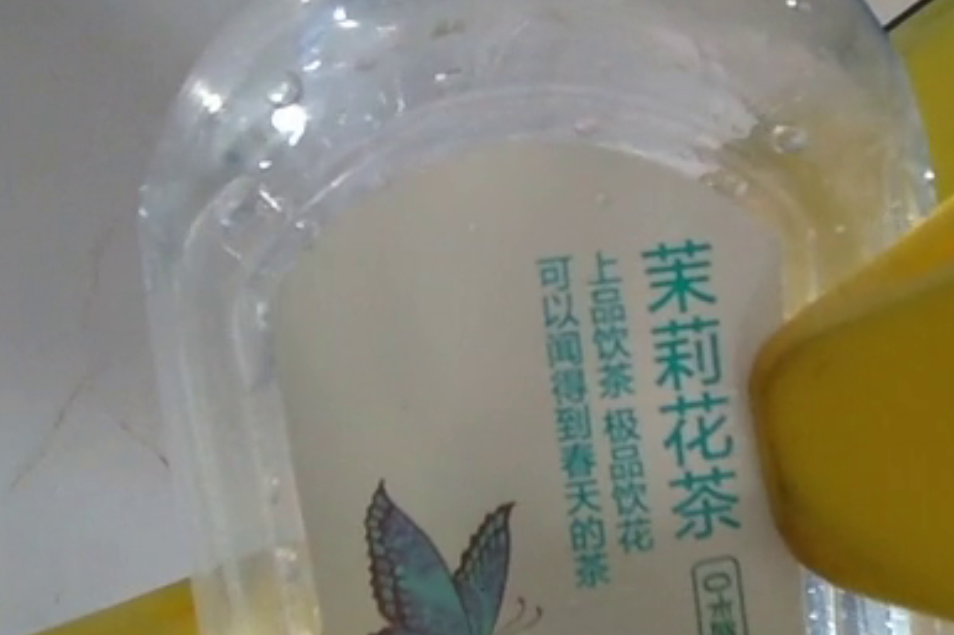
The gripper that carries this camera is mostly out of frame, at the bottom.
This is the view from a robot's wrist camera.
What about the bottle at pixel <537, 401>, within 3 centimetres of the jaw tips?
No

